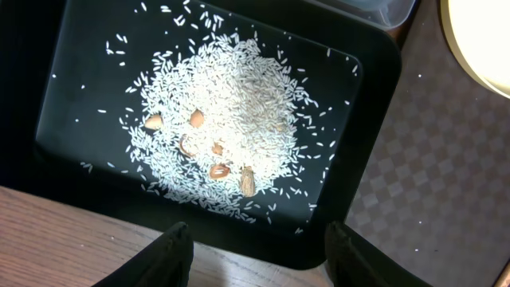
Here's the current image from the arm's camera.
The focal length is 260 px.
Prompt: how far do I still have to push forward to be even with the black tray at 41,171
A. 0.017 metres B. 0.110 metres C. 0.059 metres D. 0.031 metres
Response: B

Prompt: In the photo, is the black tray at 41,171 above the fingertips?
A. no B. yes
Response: B

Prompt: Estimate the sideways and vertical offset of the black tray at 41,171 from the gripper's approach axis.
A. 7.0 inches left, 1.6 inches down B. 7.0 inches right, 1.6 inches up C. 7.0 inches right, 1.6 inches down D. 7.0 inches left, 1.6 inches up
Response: A

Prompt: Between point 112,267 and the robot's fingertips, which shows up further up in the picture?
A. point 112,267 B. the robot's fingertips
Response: B

